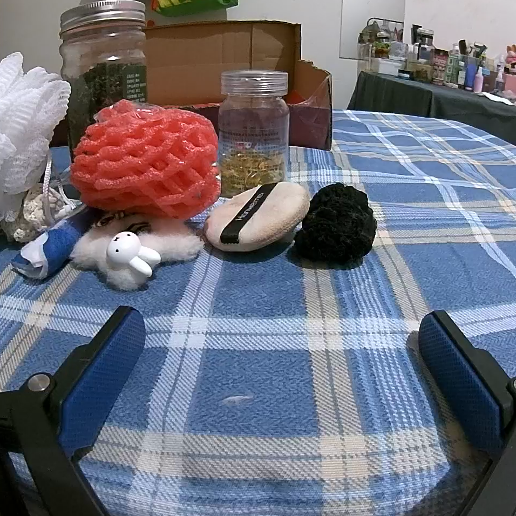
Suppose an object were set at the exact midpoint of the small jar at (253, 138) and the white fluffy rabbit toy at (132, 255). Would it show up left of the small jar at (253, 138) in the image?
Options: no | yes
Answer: yes
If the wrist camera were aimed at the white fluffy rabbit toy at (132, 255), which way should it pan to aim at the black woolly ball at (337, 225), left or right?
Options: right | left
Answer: right
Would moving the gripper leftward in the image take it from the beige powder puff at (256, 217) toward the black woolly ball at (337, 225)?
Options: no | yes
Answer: no
